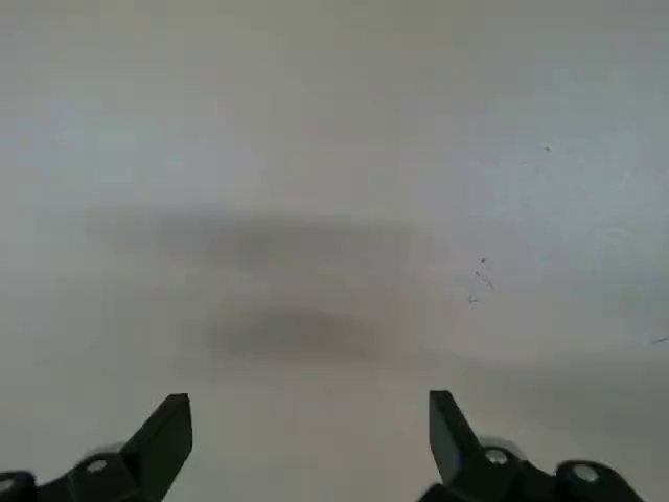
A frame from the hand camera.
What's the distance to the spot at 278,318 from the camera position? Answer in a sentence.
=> The depth is 30.0 cm.
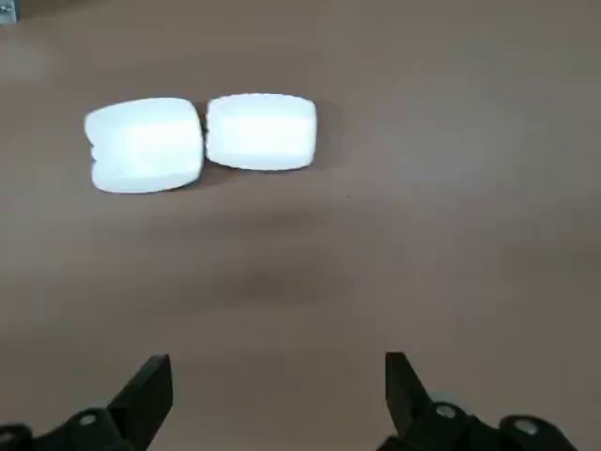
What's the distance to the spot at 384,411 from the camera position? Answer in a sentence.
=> The depth is 49.3 cm.
